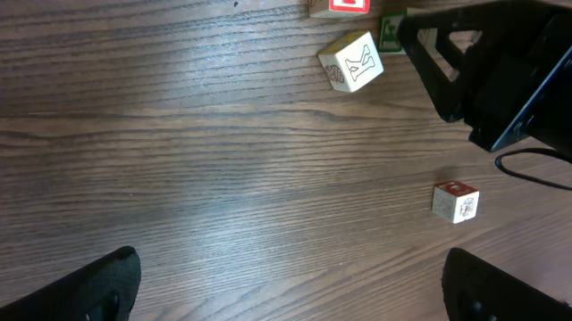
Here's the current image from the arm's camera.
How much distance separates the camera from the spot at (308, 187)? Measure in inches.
Somewhere near 9.8 in.
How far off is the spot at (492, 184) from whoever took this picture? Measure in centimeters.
33.9 cm, roughly.
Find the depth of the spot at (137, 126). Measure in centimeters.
Its depth is about 18.8 cm.
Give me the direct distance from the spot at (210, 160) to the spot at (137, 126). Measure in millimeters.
Looks like 53 mm.
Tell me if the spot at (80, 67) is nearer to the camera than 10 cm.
no
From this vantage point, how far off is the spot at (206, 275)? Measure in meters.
Estimated at 0.241 m.
